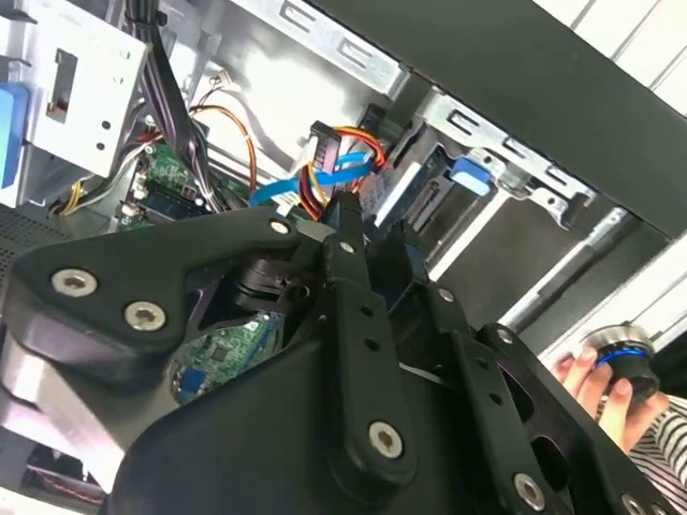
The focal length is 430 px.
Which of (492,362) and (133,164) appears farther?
(133,164)

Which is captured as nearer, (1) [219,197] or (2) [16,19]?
(2) [16,19]

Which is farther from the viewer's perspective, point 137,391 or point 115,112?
point 115,112

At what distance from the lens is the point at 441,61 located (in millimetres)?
143

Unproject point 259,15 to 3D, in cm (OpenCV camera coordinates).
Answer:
(-2.7, -8.0, 14.1)

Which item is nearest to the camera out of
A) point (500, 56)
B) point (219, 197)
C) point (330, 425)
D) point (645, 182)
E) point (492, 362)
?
point (330, 425)

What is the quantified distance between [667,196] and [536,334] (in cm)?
8.0

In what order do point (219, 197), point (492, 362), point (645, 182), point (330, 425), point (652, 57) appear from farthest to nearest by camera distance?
point (652, 57) → point (219, 197) → point (645, 182) → point (492, 362) → point (330, 425)

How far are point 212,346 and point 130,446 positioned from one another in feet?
1.33

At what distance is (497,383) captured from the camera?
88 mm

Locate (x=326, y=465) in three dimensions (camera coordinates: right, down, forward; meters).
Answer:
(-0.002, 0.031, 0.063)

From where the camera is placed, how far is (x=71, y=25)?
0.15 metres

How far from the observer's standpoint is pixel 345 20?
137mm

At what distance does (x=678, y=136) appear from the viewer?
0.15m

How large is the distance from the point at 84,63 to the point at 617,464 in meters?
0.20

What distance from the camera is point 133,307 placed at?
2.65 inches

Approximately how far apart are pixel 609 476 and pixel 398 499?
47 mm

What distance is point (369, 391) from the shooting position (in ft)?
0.23

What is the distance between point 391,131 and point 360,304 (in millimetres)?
92

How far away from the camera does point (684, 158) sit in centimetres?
15.7

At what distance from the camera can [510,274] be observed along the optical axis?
0.813 feet

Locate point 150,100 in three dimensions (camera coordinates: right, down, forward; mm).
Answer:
(-94, -77, 209)
